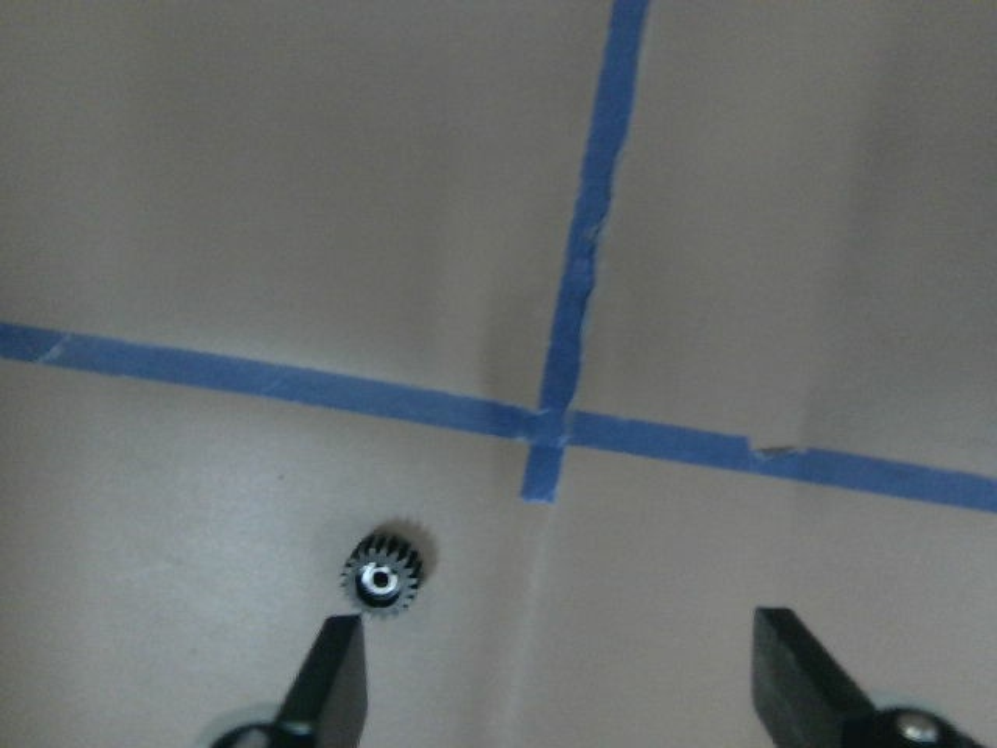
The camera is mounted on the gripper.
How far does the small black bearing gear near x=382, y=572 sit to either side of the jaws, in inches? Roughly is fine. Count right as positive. -2
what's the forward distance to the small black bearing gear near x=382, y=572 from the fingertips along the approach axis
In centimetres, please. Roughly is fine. 4
